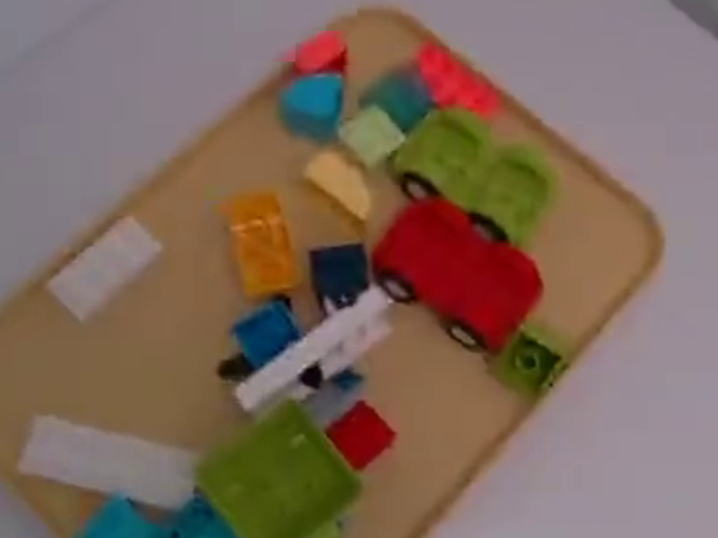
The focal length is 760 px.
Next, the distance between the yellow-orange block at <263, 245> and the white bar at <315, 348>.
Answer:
The estimated distance from the white bar at <315, 348> to the yellow-orange block at <263, 245> is 7.6cm.
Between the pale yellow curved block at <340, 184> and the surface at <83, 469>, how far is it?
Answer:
distance from the surface at <83, 469> to the pale yellow curved block at <340, 184> is roughly 21.3cm
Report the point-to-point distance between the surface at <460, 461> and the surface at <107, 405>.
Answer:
The distance of the surface at <460, 461> from the surface at <107, 405> is about 20.1cm.
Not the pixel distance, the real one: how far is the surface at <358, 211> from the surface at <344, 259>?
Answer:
In the real scene, the surface at <358, 211> and the surface at <344, 259> are separated by 3.4cm, point to point.
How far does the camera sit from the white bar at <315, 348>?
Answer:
The picture puts the white bar at <315, 348> at a depth of 40.2cm.
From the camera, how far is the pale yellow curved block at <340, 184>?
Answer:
The pale yellow curved block at <340, 184> appears at a camera distance of 45.1cm.
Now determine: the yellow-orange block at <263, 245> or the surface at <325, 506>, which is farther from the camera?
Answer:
Measured from the camera, the farther of the yellow-orange block at <263, 245> and the surface at <325, 506> is the yellow-orange block at <263, 245>.
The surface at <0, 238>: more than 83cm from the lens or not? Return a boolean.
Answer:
False
